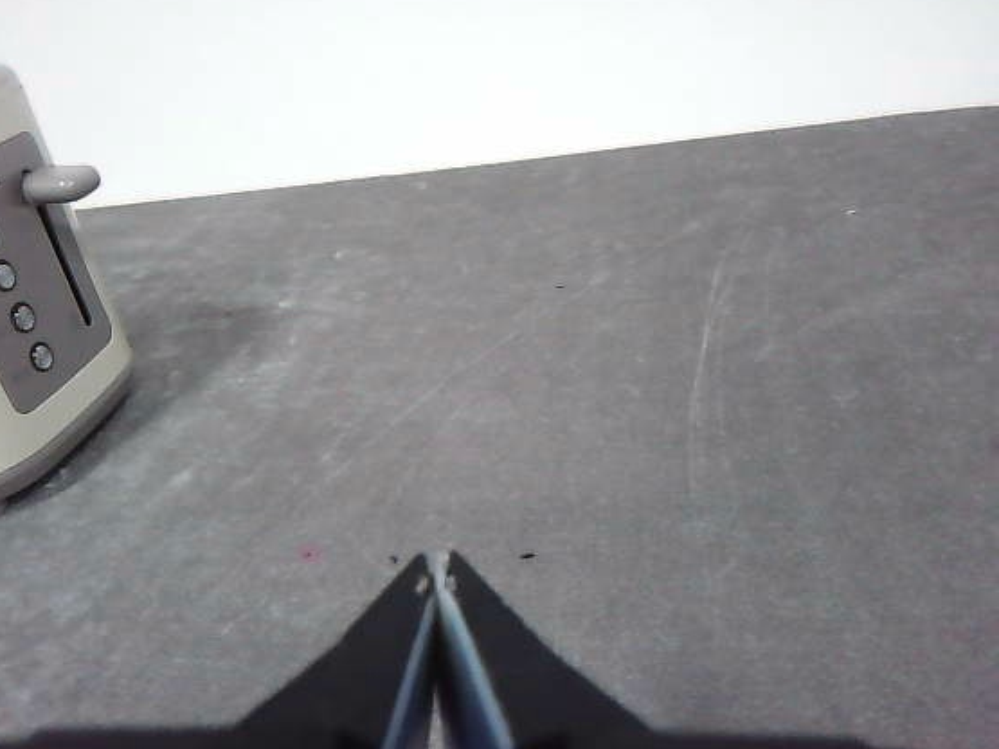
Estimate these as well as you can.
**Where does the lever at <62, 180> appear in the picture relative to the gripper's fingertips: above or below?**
Above.

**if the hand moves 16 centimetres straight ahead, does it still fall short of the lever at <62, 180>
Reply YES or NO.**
YES.

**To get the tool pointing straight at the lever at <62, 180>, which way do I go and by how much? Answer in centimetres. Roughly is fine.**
Left 17 centimetres, then up 4 centimetres.

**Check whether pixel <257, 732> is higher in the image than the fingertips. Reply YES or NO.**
NO.

